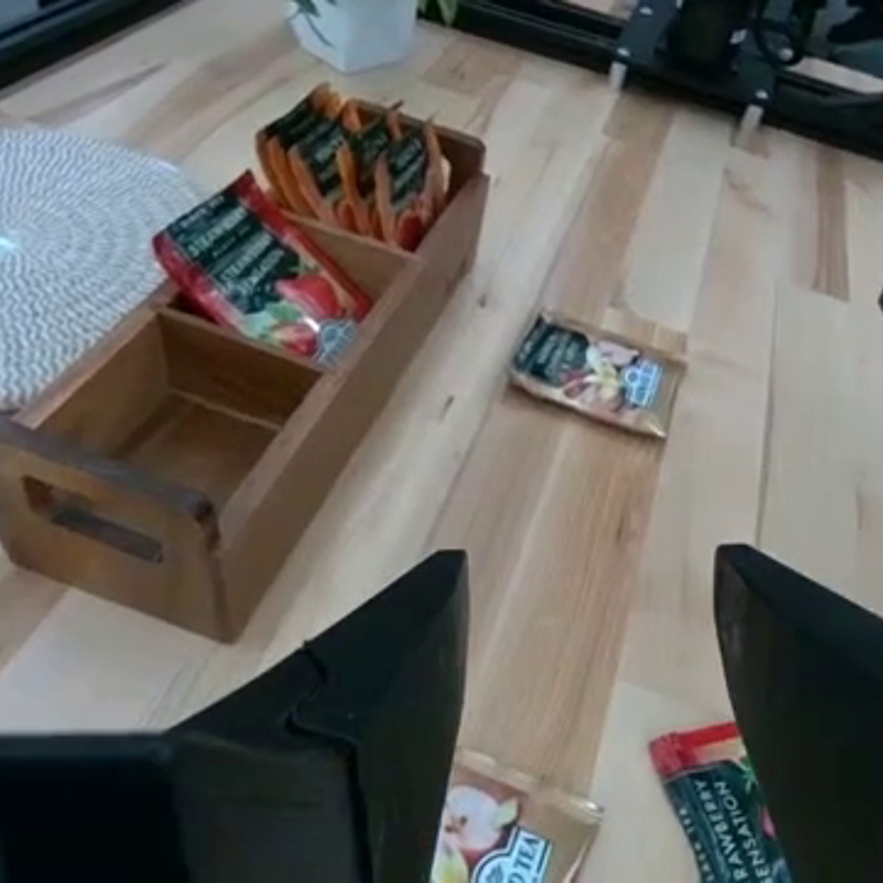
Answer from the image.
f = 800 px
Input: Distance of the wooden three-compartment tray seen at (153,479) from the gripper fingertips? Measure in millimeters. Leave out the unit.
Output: 154
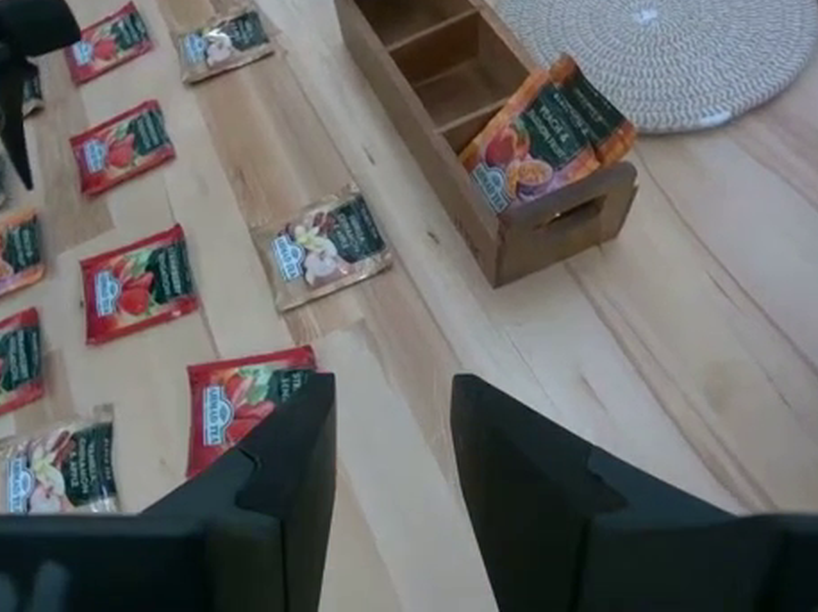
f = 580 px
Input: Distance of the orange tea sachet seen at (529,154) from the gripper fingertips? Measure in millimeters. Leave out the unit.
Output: 237
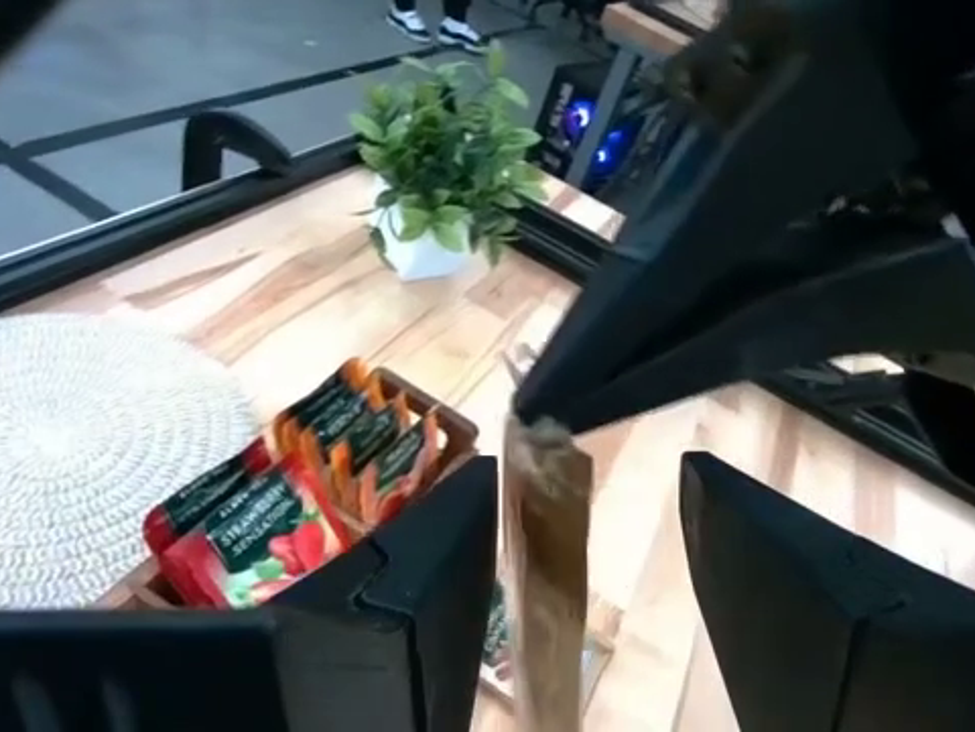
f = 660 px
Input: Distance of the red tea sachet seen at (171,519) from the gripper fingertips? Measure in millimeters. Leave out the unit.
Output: 220
